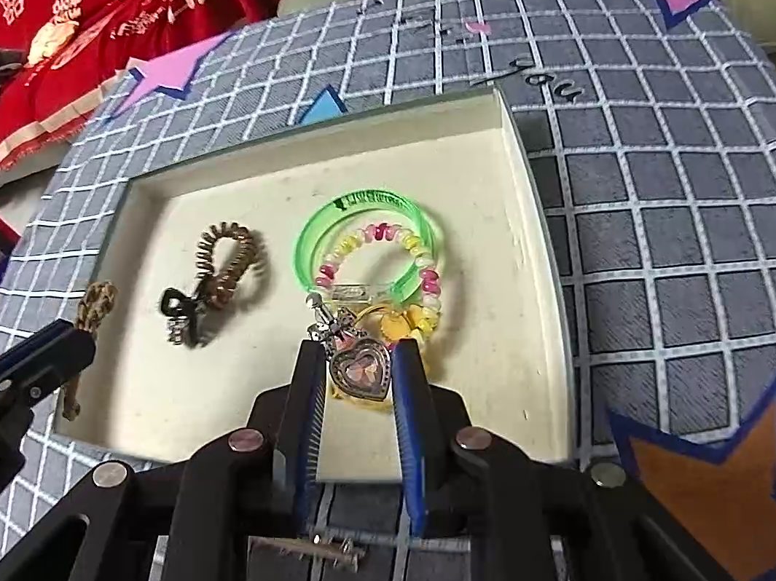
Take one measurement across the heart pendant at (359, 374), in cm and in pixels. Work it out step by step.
Physical span ≈ 1.9 cm
Endpoints: (359, 338), (359, 398)
Span in pixels = 398 − 338 = 60 px
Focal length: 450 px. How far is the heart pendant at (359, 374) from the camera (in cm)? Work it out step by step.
Depth = focal length × physical span / span in pixels = 450 × 1.9 / 60 = 14.2 cm
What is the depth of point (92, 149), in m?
0.46
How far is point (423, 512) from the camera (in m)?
0.07
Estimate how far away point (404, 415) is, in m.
0.09
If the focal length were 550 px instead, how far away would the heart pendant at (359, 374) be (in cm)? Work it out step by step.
Depth = focal length × physical span / span in pixels = 550 × 1.9 / 60 = 17.4 cm
